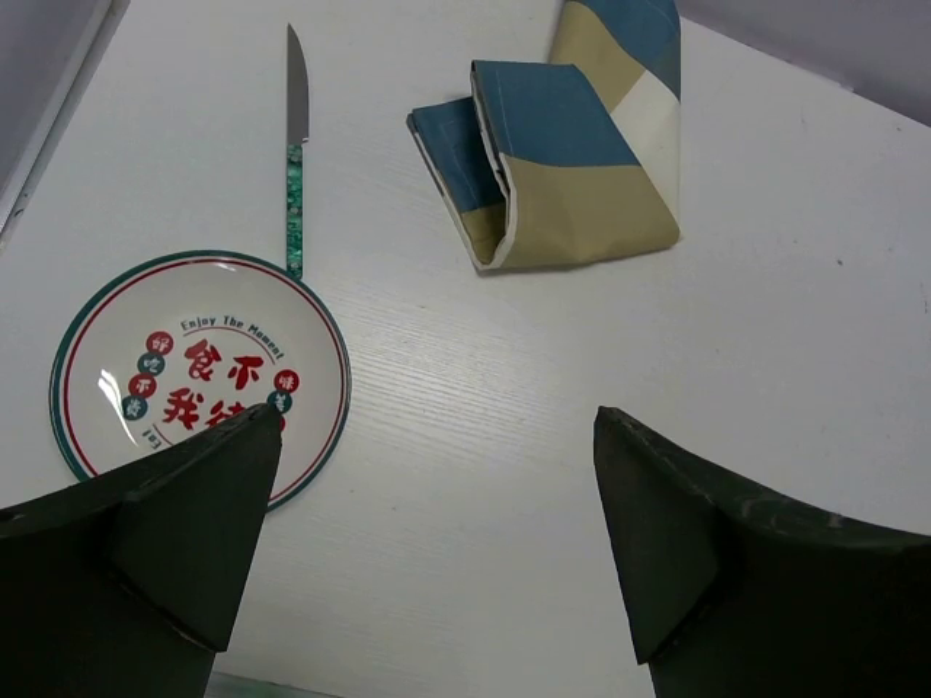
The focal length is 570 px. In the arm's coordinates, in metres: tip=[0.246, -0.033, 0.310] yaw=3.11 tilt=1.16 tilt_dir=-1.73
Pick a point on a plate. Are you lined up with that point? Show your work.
Plate: pixel (198, 335)
Going straight down, the gripper lands at: (345, 474)
Gap right in the picture: about -0.113 m
Gap up in the picture: about 0.100 m
Picture right, in the arm's axes = (cos(yaw), sin(yaw)) = (cos(3.11), sin(3.11)) = (-1.000, 0.032)
Picture up, in the arm's axes = (-sin(yaw), cos(yaw)) = (-0.032, -1.000)
Move = gap right * picture right + gap up * picture up = -0.113 * (-1.000, 0.032) + 0.100 * (-0.032, -1.000) = (0.110, -0.104) m
New position = tip + move = (0.246, -0.033) + (0.110, -0.104) = (0.356, -0.137) m
Length of the move = sqrt(0.110^2 + (-0.104)^2) = 0.151 m
Lined up (within 0.02 m)? 0.151 >= 0.02, so no
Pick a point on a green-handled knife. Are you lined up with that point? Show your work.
Green-handled knife: pixel (298, 101)
Going straight down, the gripper lands at: (345, 474)
Gap right in the picture: about -0.055 m
Gap up in the picture: about 0.309 m
Picture right, in the arm's axes = (cos(yaw), sin(yaw)) = (cos(3.11), sin(3.11)) = (-1.000, 0.032)
Picture up, in the arm's axes = (-sin(yaw), cos(yaw)) = (-0.032, -1.000)
Move = gap right * picture right + gap up * picture up = -0.055 * (-1.000, 0.032) + 0.309 * (-0.032, -1.000) = (0.045, -0.311) m
New position = tip + move = (0.246, -0.033) + (0.045, -0.311) = (0.291, -0.344) m
Length of the move = sqrt(0.045^2 + (-0.311)^2) = 0.314 m
Lined up (within 0.02 m)? 0.314 >= 0.02, so no
